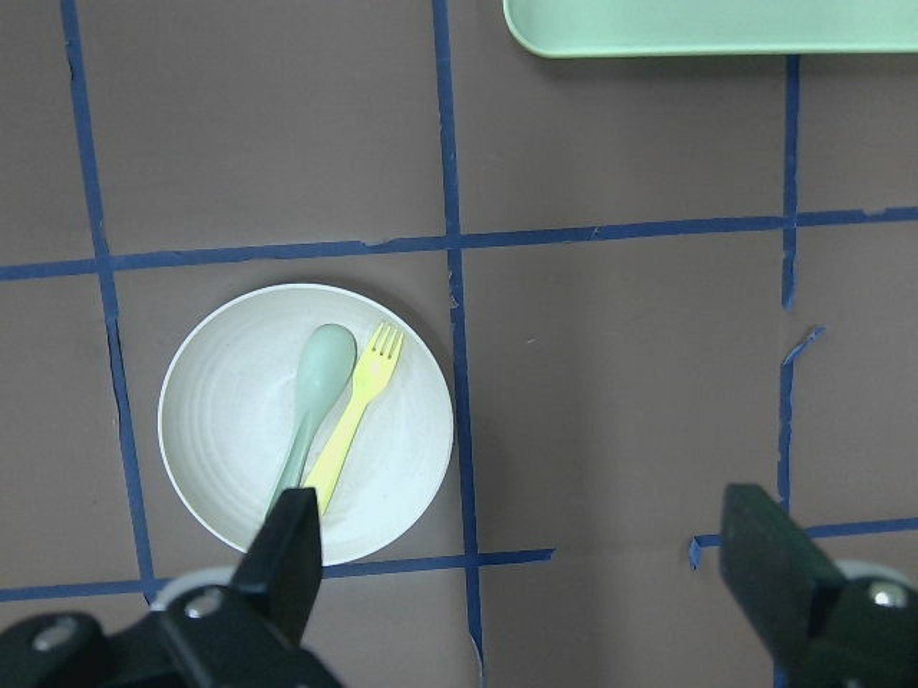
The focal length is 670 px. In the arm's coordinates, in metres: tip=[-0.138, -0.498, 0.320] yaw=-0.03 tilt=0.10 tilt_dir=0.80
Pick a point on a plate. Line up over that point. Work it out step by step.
Plate: pixel (230, 394)
Spot straight below the gripper: (465, 337)
Gap right in the image ~ -0.166 m
Gap up in the image ~ -0.037 m
Image right, in the arm's axes = (cos(yaw), sin(yaw)) = (cos(-0.03), sin(-0.03)) = (1.000, -0.030)
Image up, in the arm's axes = (-sin(yaw), cos(yaw)) = (0.030, 1.000)
Move = gap right * image right + gap up * image up = -0.166 * (1.000, -0.030) + (-0.037) * (0.030, 1.000) = (-0.167, -0.032) m
New position = tip + move = (-0.138, -0.498) + (-0.167, -0.032) = (-0.305, -0.530) m
Distance to move = sqrt((-0.167)**2 + (-0.032)**2) = 0.170 m
Lined up before the move (within 0.02 m)? 0.170 >= 0.02, so no
